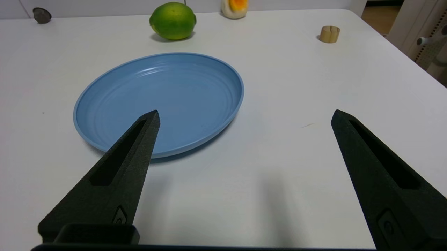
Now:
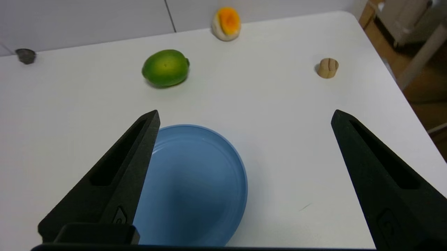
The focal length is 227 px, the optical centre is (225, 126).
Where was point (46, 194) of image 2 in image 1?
[19, 104]
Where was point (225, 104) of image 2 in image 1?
[227, 53]
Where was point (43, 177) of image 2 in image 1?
[22, 92]
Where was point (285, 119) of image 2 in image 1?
[286, 65]
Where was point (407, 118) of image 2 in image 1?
[413, 70]
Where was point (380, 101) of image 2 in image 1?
[383, 59]
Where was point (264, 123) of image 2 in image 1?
[265, 66]
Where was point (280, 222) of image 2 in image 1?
[278, 136]
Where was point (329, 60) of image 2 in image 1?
[330, 27]
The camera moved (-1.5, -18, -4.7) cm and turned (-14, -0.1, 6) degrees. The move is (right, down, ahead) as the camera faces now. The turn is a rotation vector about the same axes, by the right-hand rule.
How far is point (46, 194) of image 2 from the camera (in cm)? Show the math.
Match in image 1: (19, 104)
Lens distortion: small
Without the rotation = (19, 104) rotated by (14, 0.1, -6) degrees = (7, 69)
Shift in y = 69 - 194 = -125 px
Pixels from centre = 69 - 126 = -57 px
Depth = (focal length * move down - pixels from centre * move ahead) / shift = (227 * (-18) - (-57) * (-4.7)) / (-125) = (-4086 - 267.9) / (-125) = -4353.9 / (-125) = 34.8 cm
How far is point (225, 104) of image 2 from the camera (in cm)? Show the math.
Match in image 1: (227, 53)
Lens distortion: small
Without the rotation = (227, 53) rotated by (14, 0.1, -6) degrees = (216, -15)
Shift in y = -15 - 104 = -119 px
Pixels from centre = -15 - 126 = -141 px
Depth = (focal length * move down - pixels from centre * move ahead) / shift = (227 * (-18) - (-141) * (-4.7)) / (-119) = (-4086 - 662.7) / (-119) = -4748.7 / (-119) = 39.9 cm
